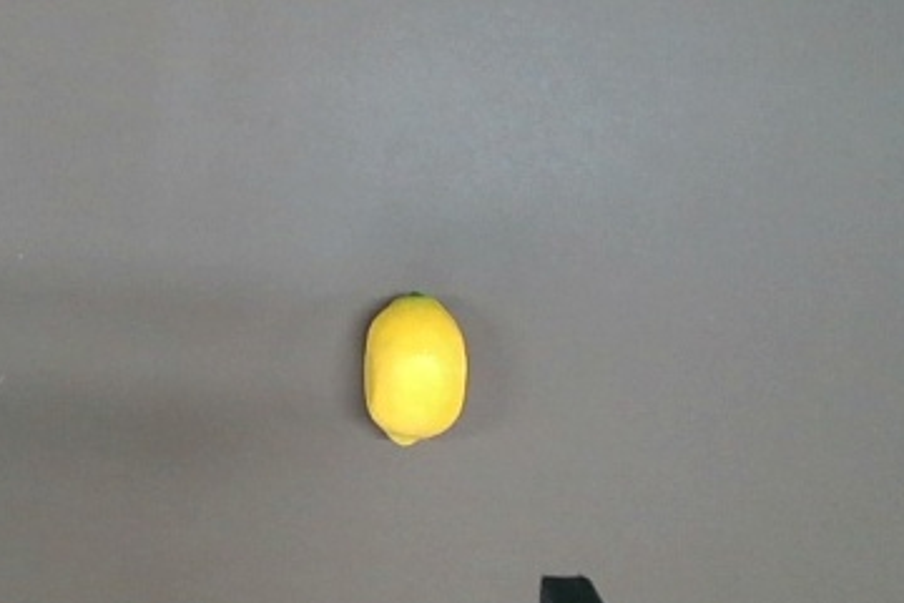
Question: The lemon: left or right of the hand?
Answer: Relative to the end effector, the lemon falls on the right.

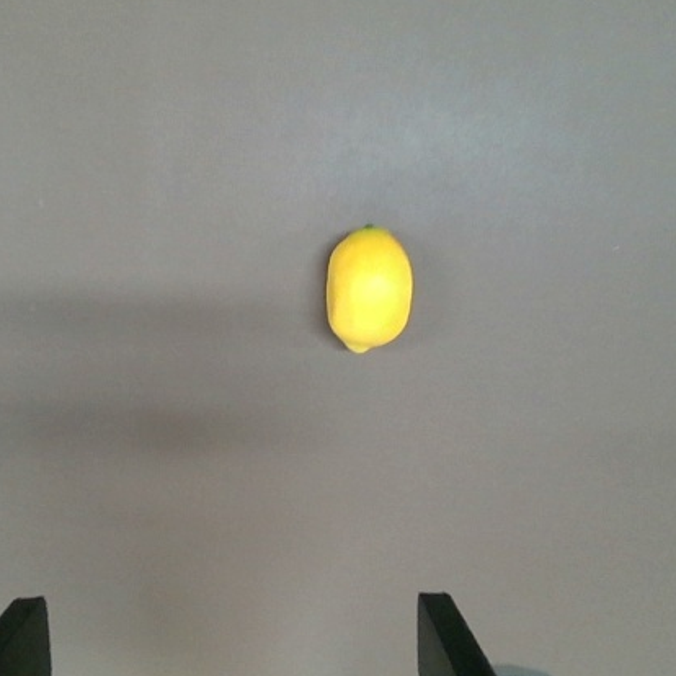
Question: The lemon: left or right of the hand?
Answer: Relative to the end effector, the lemon falls on the right.

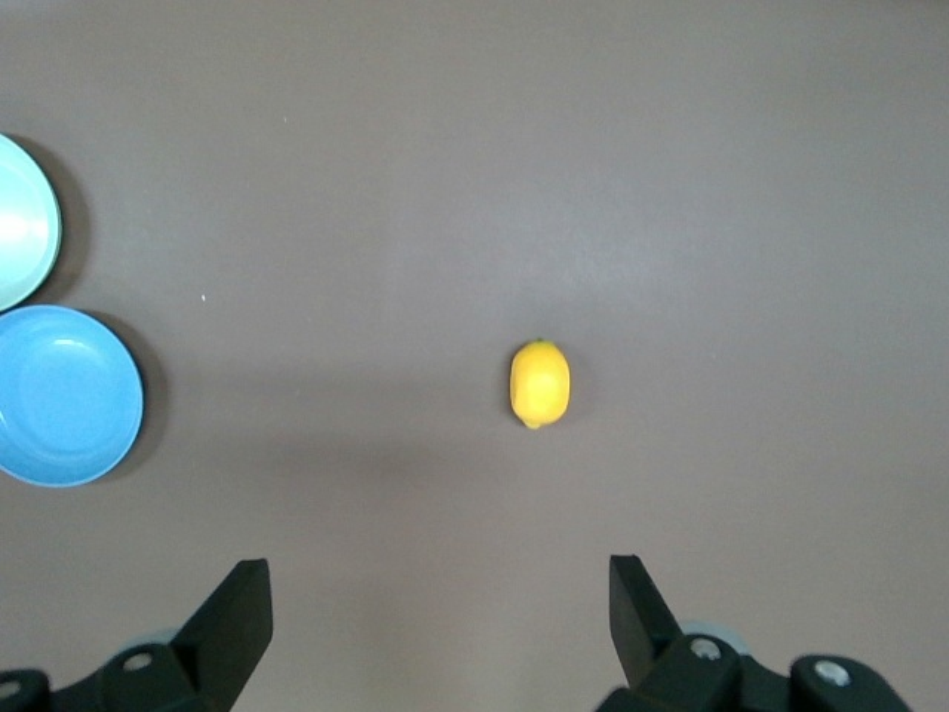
Question: The lemon: left or right of the hand?
Answer: Relative to the end effector, the lemon falls on the right.

